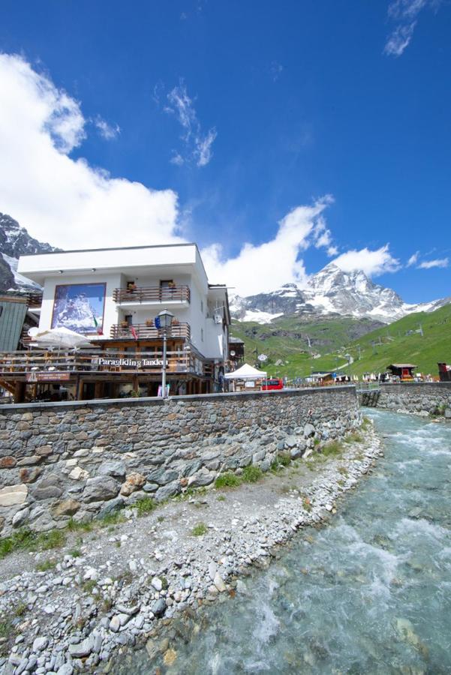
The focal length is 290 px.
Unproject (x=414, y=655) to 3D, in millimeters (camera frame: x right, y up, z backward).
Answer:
(4181, -7026, -6312)

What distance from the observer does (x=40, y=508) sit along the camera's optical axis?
963cm

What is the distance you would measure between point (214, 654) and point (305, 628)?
2.30 metres

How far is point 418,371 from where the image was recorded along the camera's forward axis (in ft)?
246

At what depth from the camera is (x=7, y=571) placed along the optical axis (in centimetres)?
795

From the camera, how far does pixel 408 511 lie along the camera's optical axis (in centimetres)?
1238

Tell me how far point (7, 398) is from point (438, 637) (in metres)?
24.1

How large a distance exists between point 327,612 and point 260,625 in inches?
72.0

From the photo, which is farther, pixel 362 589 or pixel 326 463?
pixel 326 463

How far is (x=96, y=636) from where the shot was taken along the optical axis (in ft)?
20.9

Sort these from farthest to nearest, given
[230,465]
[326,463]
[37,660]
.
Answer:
[326,463]
[230,465]
[37,660]

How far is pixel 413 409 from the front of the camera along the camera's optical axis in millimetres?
44094

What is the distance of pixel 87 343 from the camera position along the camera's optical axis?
1703 centimetres

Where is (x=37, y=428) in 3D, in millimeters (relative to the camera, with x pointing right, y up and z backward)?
(-6611, -3213, -10062)

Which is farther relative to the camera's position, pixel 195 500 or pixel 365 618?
pixel 195 500

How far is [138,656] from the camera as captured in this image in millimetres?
6160

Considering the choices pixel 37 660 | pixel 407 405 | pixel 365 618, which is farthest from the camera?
pixel 407 405

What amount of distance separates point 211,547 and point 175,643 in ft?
8.71

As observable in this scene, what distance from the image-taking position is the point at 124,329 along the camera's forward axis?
79.7ft

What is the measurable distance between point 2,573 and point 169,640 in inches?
199

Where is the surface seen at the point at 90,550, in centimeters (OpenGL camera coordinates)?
(-416, -656, -880)

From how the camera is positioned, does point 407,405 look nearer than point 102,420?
No

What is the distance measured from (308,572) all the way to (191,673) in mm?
4315
